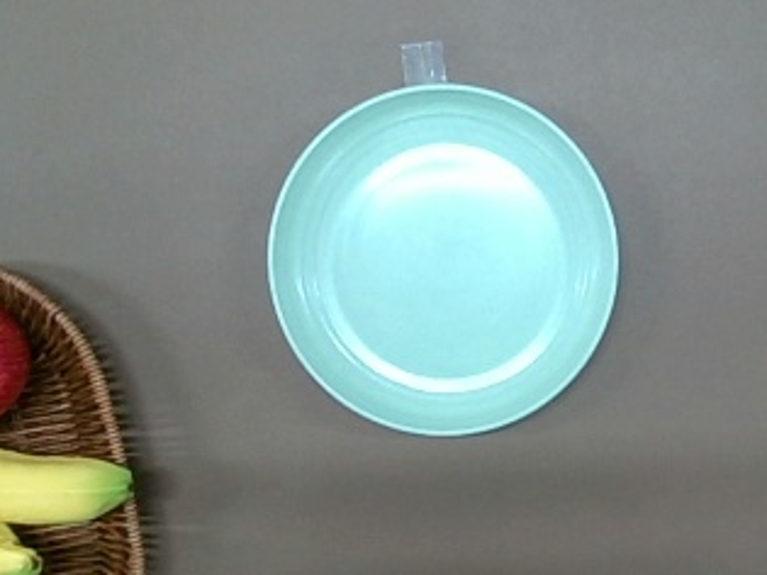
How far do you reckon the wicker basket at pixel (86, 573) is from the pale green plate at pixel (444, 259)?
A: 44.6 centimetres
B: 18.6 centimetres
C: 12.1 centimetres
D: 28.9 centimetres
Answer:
D
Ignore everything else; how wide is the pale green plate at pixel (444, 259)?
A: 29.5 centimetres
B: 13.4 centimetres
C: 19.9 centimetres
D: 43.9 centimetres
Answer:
C
